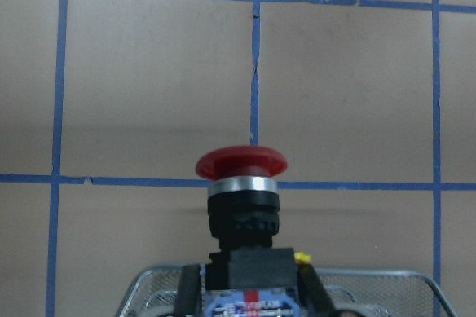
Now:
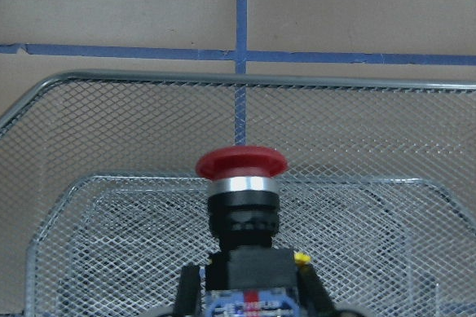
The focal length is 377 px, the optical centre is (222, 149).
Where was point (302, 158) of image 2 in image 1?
hidden
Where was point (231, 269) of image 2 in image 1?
moved
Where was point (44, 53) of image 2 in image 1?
[105, 184]
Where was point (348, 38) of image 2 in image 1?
[335, 169]
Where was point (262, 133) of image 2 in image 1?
hidden
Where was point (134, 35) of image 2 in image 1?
[174, 169]
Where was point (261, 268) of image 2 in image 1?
moved
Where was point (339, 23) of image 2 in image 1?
[328, 157]
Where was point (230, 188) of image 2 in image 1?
moved
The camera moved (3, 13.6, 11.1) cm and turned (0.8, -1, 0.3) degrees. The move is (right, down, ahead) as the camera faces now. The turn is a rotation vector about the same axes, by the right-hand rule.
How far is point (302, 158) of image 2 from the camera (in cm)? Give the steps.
Match in image 1: hidden, so can't triangulate
Depth by eye ≈ 34.7 cm
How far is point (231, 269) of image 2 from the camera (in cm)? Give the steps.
Match in image 1: it moved, so can't triangulate
Depth by eye ≈ 13.9 cm
